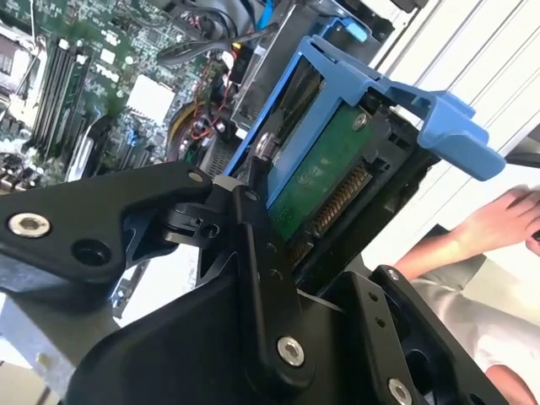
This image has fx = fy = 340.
| the surface at (x=461, y=35) depth from viewpoint | 37.6 cm |
| the surface at (x=213, y=68) depth from viewpoint | 38.2 cm |
| the disk seen at (x=325, y=180) depth from viewpoint | 11.2 cm |
| the surface at (x=444, y=181) depth from viewpoint | 47.4 cm |
| the surface at (x=227, y=136) depth from viewpoint | 37.0 cm |
| the surface at (x=267, y=386) depth from viewpoint | 6.0 cm |
| the surface at (x=98, y=328) z-depth | 6.5 cm |
| the disk seen at (x=325, y=180)–the surface at (x=213, y=68) distance | 31.7 cm |
